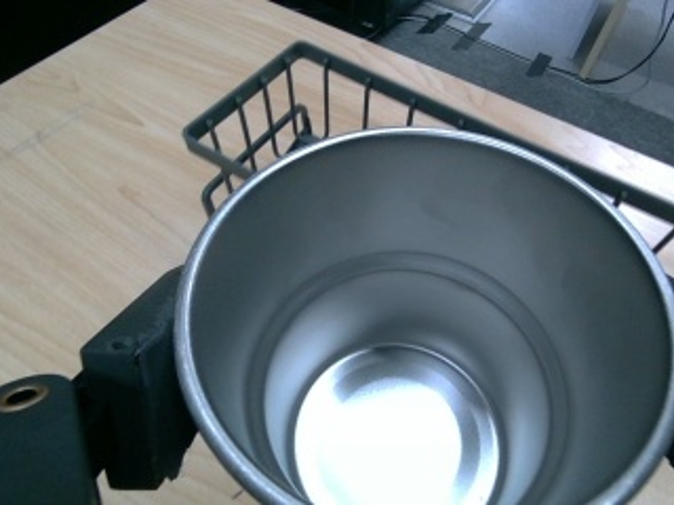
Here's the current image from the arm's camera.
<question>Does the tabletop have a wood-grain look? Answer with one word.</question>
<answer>Yes</answer>
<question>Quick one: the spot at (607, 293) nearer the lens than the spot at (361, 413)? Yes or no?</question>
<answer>yes</answer>
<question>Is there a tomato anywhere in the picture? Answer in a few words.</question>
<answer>No, there is no tomato.</answer>
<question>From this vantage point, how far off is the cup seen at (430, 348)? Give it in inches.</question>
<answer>approx. 4.5 inches</answer>
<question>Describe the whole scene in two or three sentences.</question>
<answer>A shiny metal cup, seen from above, fills much of the view, with a dark gripper part at its left side. Behind it, a dark wire basket sits on a light wood-grain table. Beyond the table there is a grey floor with pieces of dark tape and a cable.</answer>
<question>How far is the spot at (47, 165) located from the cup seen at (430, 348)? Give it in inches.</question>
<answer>approx. 13.3 inches</answer>
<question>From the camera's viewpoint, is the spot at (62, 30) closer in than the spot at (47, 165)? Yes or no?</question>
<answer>no</answer>
